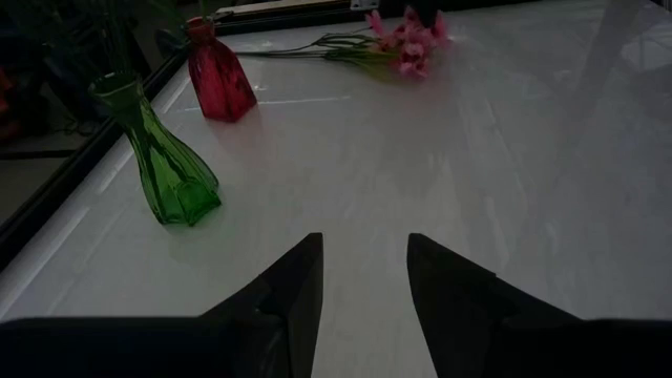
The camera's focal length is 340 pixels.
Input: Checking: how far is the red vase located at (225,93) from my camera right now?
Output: roughly 39.4 centimetres
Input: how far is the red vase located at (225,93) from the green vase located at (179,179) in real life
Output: roughly 14.8 centimetres
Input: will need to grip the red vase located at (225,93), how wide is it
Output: roughly 5.7 centimetres
